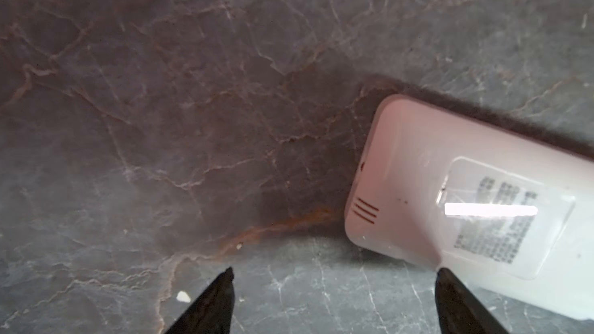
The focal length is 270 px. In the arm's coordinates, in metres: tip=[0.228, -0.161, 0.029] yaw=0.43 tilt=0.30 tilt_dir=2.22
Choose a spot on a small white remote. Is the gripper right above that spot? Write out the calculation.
Small white remote: at (474, 204)
Going straight down, the gripper lands at: (335, 248)
Offset right in the picture ≈ 0.047 m
Offset up in the picture ≈ 0.028 m
Picture right, in the arm's axes = (cos(yaw), sin(yaw)) = (cos(0.43), sin(0.43)) = (0.909, 0.417)
Picture up, in the arm's axes = (-sin(yaw), cos(yaw)) = (-0.417, 0.909)
Move = offset right * picture right + offset up * picture up = 0.047 * (0.909, 0.417) + 0.028 * (-0.417, 0.909) = (0.031, 0.045) m
Goal = tip + move = (0.228, -0.161) + (0.031, 0.045) = (0.259, -0.116) m
Distance to move = sqrt(0.031^2 + 0.045^2) = 0.055 m
Lined up (within 0.02 m)? 0.055 >= 0.02, so no
